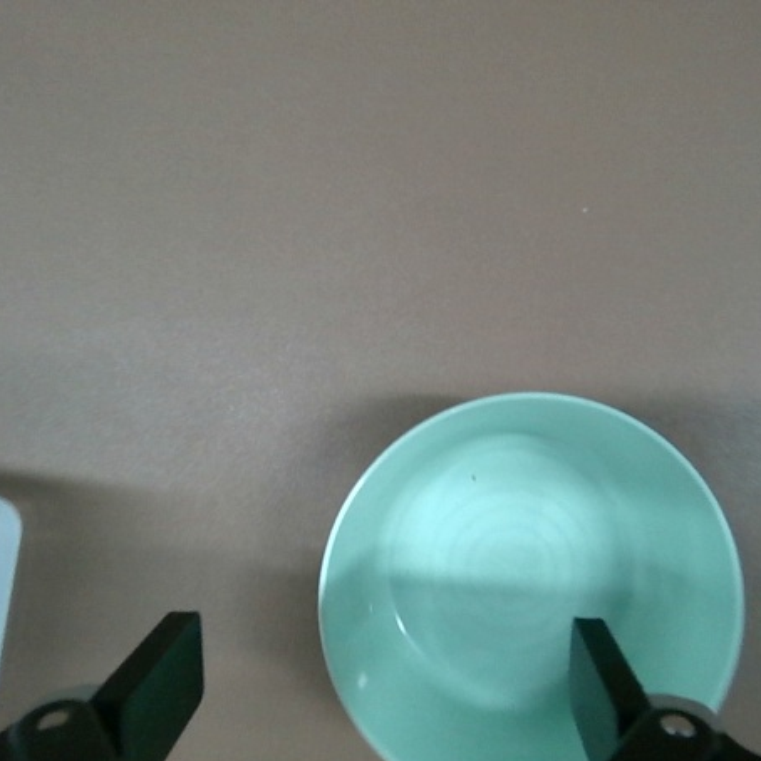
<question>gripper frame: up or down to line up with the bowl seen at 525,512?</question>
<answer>up</answer>
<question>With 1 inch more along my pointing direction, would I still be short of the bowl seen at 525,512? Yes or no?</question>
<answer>yes</answer>
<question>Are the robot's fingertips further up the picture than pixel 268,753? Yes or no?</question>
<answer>yes</answer>
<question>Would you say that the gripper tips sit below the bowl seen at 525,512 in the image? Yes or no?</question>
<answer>yes</answer>
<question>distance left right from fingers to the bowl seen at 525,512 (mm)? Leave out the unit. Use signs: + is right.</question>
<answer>45</answer>
